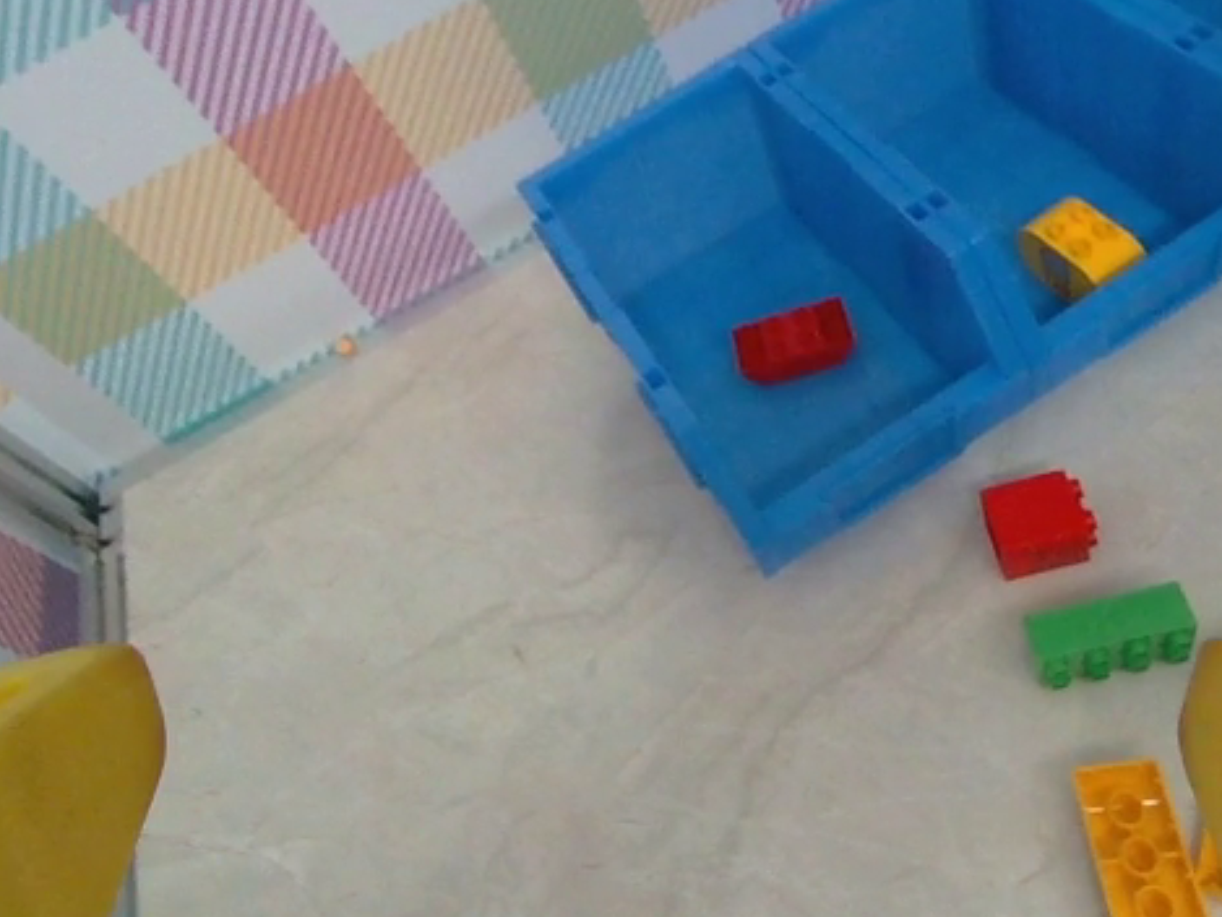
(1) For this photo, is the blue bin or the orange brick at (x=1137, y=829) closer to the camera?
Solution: the orange brick
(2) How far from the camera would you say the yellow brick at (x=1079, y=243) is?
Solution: 20.1 in
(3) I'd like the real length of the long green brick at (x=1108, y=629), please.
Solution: 2.6 in
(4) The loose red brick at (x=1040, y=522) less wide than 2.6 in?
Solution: yes
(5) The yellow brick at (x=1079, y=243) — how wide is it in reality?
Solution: 2.0 in
